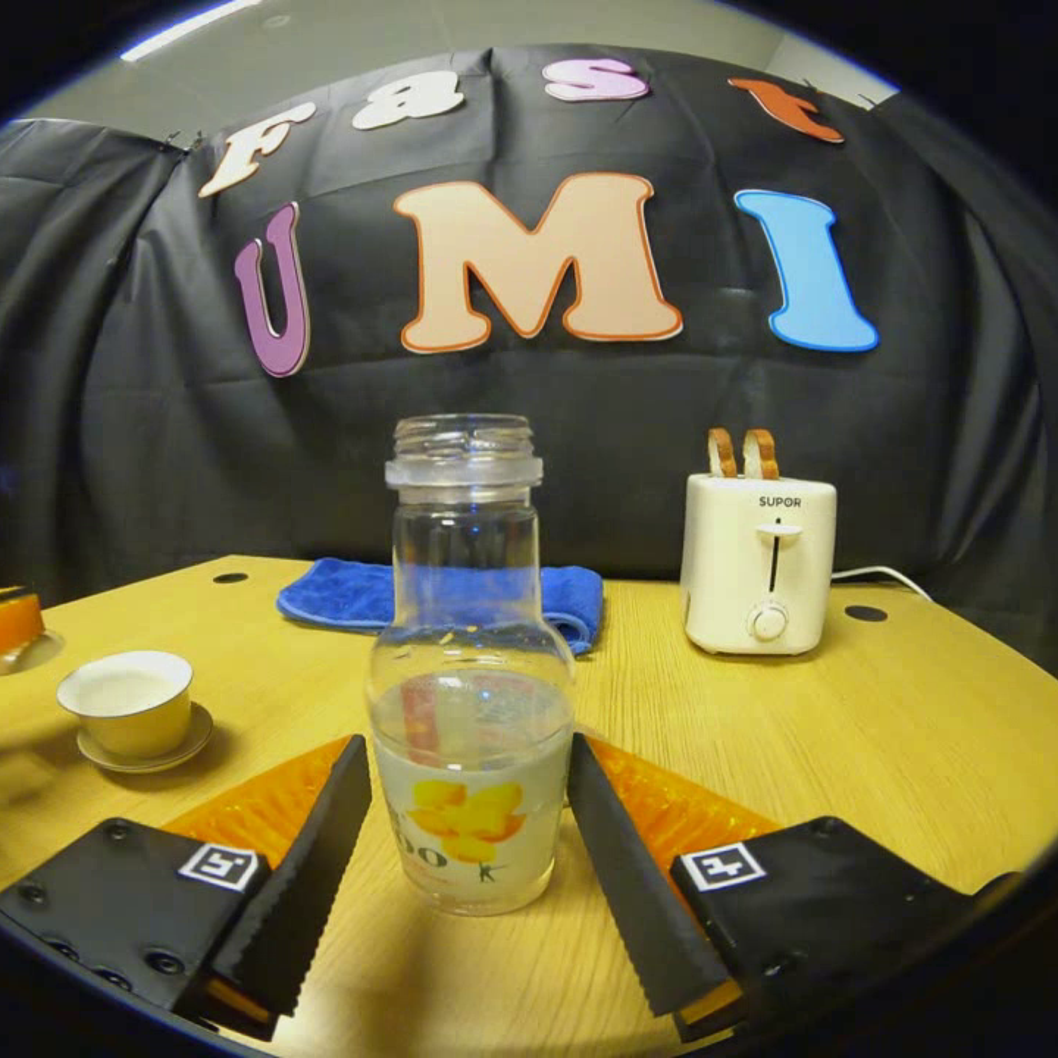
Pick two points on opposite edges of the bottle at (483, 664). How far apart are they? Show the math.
Actual size ≈ 5.2 cm
Edge pixels: (371, 662), (574, 667)
Size in pixels = sqrt((574 - 371)^2 + (667 - 662)^2) = 203 px
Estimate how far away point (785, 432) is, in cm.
44.8
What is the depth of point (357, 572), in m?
0.571
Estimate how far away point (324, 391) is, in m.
0.626
